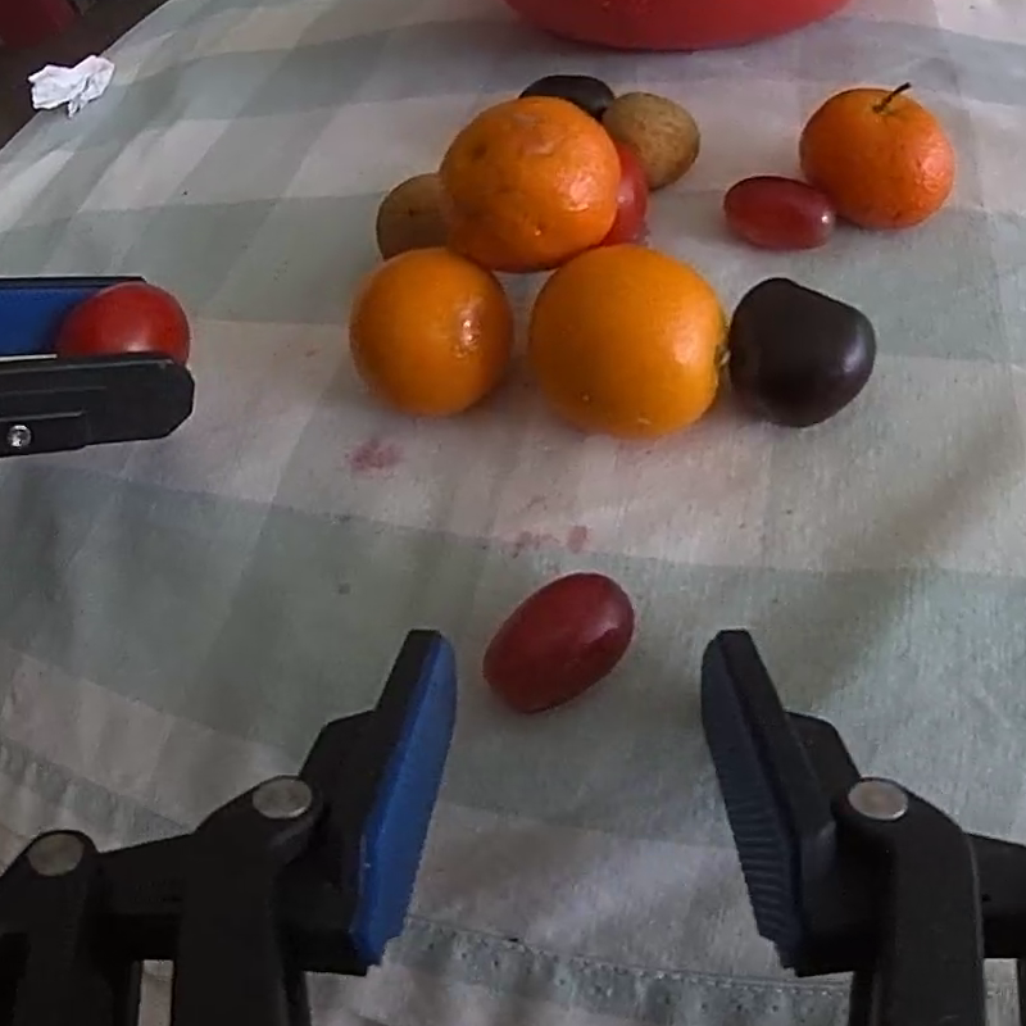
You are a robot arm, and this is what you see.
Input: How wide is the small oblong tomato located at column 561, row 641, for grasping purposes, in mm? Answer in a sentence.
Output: The estimated width of the small oblong tomato located at column 561, row 641 is 18 mm.
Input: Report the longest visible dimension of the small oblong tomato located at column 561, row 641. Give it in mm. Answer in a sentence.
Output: Based on the photo, the length of the small oblong tomato located at column 561, row 641 is estimated at 28 mm.
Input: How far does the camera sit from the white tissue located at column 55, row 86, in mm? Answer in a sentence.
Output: In this image, the depth of the white tissue located at column 55, row 86 is roughly 308 mm.
